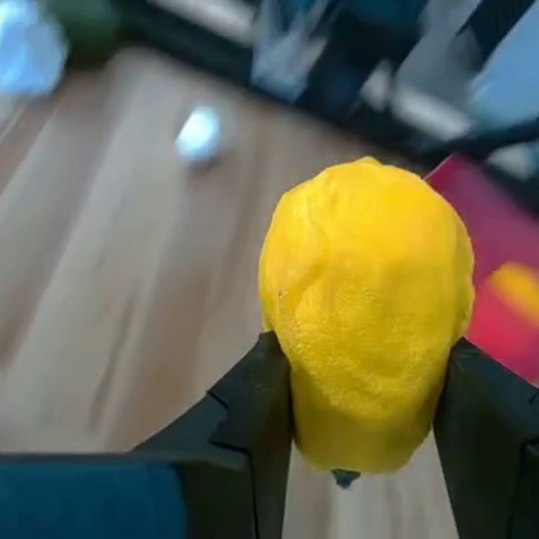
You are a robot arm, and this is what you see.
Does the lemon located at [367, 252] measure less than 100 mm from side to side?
Yes.
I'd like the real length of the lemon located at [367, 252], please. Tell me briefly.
Around 64 mm long.
